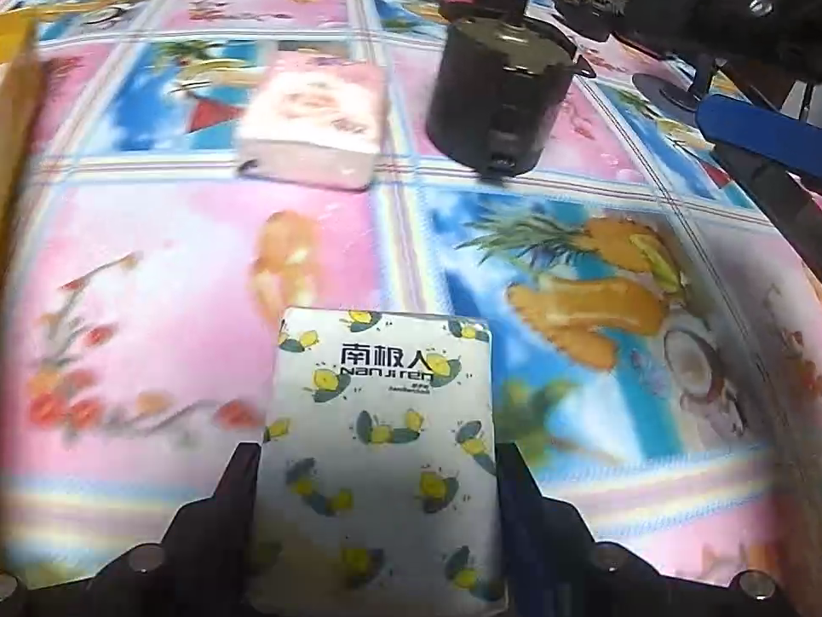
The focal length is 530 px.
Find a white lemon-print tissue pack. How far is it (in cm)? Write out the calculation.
Location: (377, 484)
Edge pixels: (260, 463), (495, 470)
Size in pixels = √((495 - 260)² + (470 - 463)²) = 235 px
Real size ≈ 5.1 cm
Distance = focal length × real size / size in pixels = 530 × 5.1 / 235 = 11.5 cm
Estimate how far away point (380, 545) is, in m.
0.10
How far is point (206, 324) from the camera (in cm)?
15.9
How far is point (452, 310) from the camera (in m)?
0.18
